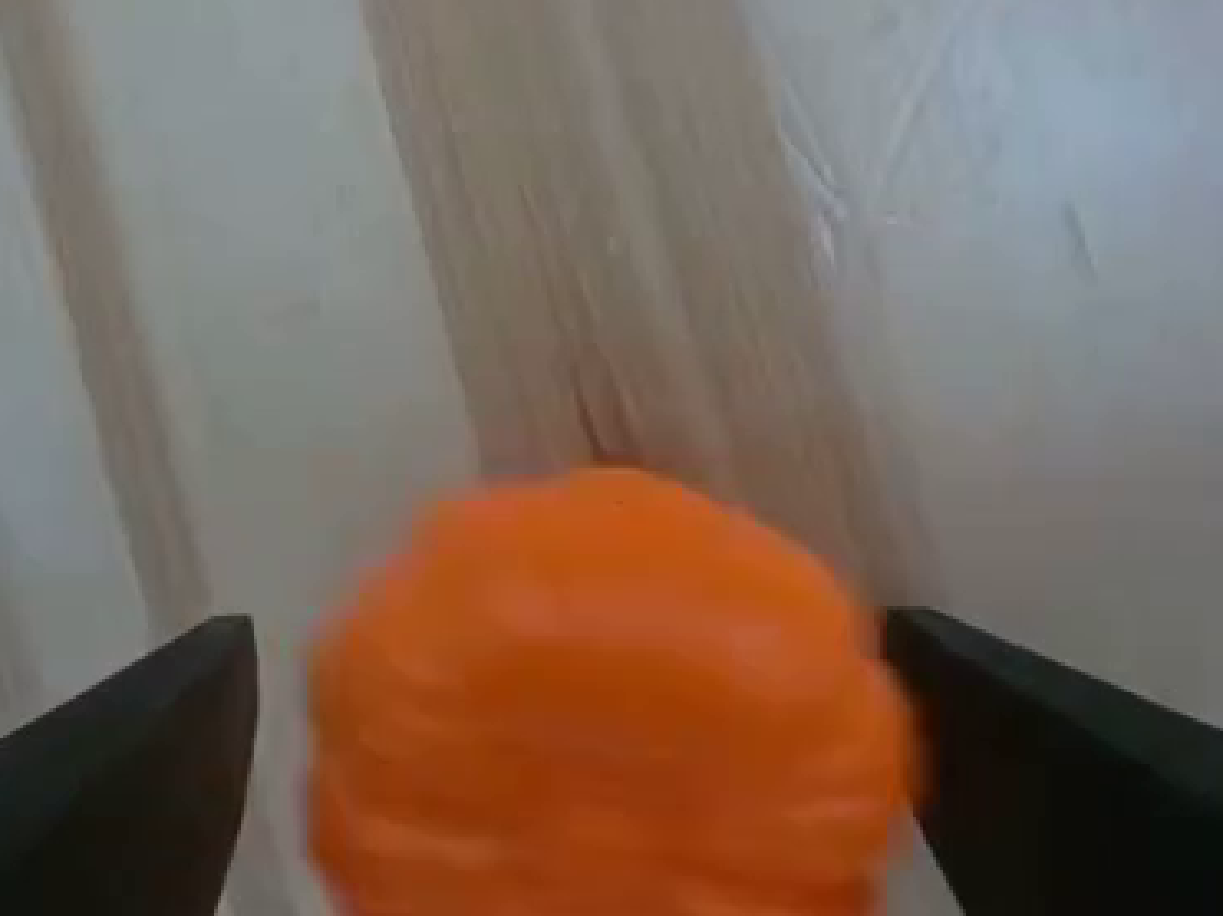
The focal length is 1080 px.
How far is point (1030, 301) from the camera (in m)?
0.104
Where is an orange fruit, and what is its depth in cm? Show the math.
Position in the image: (604, 752)
Edge pixels: (311, 761), (918, 761)
Apparent span = 918 - 311 = 607 px
Physical span: about 5.0 cm
Depth = focal length * physical span / apparent span = 1080 * 5.0 / 607 = 8.9 cm
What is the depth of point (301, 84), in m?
0.116
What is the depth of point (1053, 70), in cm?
10.1
